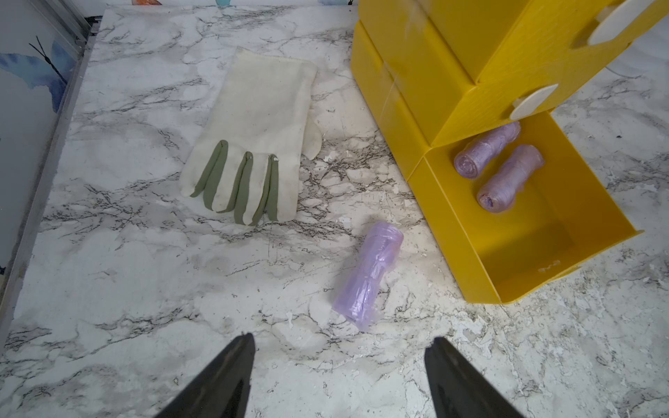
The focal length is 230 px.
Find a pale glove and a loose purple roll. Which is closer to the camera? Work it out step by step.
Pale glove: at (253, 127), depth ≈ 32.3 cm
Loose purple roll: at (369, 275), depth ≈ 24.4 cm
Depths: 24.4 < 32.3
Closer to the camera: loose purple roll
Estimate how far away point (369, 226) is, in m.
0.296
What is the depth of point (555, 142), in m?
0.291
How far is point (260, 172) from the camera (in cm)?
29.8
